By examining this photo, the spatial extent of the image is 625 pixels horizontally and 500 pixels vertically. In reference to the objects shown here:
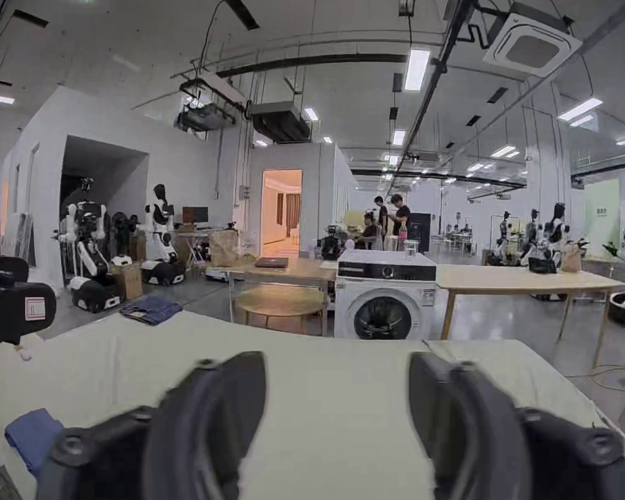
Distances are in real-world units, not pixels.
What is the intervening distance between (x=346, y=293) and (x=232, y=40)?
6.165m

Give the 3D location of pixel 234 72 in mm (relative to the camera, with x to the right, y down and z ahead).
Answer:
(-1428, -3049, 3568)

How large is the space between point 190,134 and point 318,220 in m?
3.894

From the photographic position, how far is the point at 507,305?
2.888m

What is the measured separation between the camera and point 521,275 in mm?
1434

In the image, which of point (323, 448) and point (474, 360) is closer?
point (323, 448)

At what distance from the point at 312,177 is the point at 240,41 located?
3931 millimetres

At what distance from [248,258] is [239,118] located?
5.413 meters

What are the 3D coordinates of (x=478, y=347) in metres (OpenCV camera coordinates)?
(0.683, 0.418, 0.851)

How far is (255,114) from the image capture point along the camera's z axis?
4.896m

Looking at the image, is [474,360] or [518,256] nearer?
[474,360]

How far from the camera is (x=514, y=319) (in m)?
2.403

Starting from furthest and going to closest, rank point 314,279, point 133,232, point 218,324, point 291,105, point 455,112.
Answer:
point 455,112
point 291,105
point 133,232
point 314,279
point 218,324

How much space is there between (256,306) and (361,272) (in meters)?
0.850

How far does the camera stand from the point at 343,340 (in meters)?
1.037

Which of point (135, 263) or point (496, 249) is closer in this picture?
point (135, 263)

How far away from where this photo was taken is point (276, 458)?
42.2 centimetres

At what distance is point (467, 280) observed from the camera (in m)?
1.385

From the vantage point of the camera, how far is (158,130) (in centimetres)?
428.7

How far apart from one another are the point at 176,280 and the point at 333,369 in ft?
11.595

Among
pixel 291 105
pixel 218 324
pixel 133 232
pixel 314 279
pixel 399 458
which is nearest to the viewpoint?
pixel 399 458

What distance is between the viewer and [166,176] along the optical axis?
4717 millimetres

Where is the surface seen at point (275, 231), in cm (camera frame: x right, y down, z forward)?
(-106.9, -53.8, 719.6)
